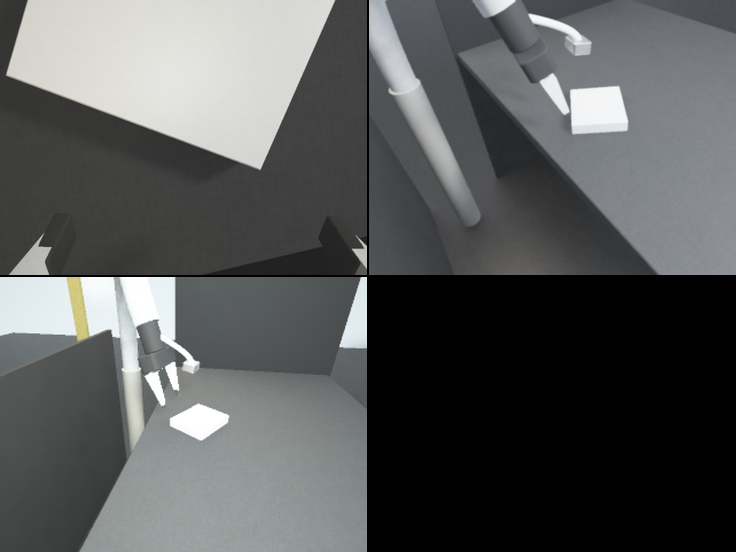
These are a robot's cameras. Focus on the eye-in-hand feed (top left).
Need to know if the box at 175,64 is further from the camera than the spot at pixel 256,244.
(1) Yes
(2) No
2
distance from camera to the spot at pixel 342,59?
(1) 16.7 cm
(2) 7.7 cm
1
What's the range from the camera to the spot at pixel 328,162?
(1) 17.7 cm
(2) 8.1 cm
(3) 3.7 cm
1
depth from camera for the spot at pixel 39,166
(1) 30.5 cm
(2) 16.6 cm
2
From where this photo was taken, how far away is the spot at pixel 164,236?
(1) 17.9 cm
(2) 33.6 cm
1
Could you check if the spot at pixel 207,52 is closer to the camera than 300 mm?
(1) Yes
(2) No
1
